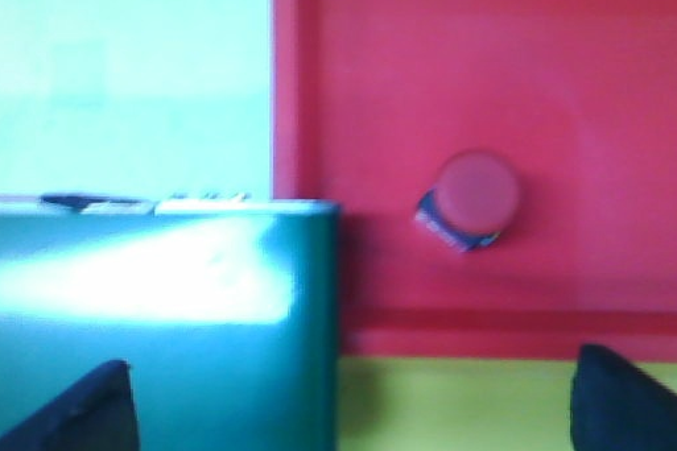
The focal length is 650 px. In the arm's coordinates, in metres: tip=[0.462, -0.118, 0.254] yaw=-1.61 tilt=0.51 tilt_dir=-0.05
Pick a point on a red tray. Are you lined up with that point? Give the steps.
Red tray: at (599, 57)
Spot straight below the gripper: (360, 353)
Gap right in the picture ~ 0.134 m
Gap up in the picture ~ 0.155 m
Picture right, in the arm's axes = (cos(yaw), sin(yaw)) = (cos(-1.61), sin(-1.61)) = (-0.039, -0.999)
Picture up, in the arm's axes = (-sin(yaw), cos(yaw)) = (0.999, -0.039)
Move = gap right * picture right + gap up * picture up = 0.134 * (-0.039, -0.999) + 0.155 * (0.999, -0.039) = (0.150, -0.140) m
Goal = tip + move = (0.462, -0.118) + (0.150, -0.140) = (0.612, -0.258) m
Length of the move = sqrt(0.150**2 + (-0.140)**2) = 0.205 m
Lined up (within 0.02 m)? 0.205 >= 0.02, so no
